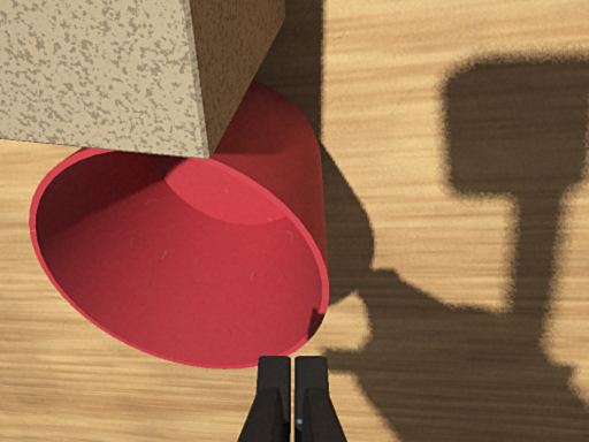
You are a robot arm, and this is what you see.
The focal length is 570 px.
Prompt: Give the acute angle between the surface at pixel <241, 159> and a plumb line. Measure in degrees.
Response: 10°

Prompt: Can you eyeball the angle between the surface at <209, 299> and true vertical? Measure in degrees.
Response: 11°

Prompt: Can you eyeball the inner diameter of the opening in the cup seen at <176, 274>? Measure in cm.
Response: 7.8 centimetres

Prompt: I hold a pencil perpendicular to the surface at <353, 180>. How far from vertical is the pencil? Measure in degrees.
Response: 0°

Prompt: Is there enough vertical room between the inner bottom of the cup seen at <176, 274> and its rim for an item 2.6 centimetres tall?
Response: yes

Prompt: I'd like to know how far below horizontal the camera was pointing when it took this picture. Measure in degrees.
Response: 49°

